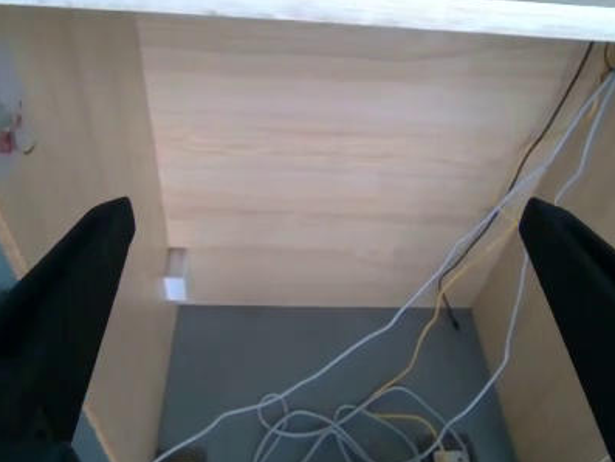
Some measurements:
Give me the depth of point (x=381, y=327). (Unit: centimeters) Round it. Format: JSON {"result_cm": 130}
Depth to point (x=310, y=220), please. (Unit: centimeters) Round it. Format: JSON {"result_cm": 111}
From where the camera is, is point (x=332, y=321) the more distant one compared to point (x=233, y=68)? Format: JSON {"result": true}
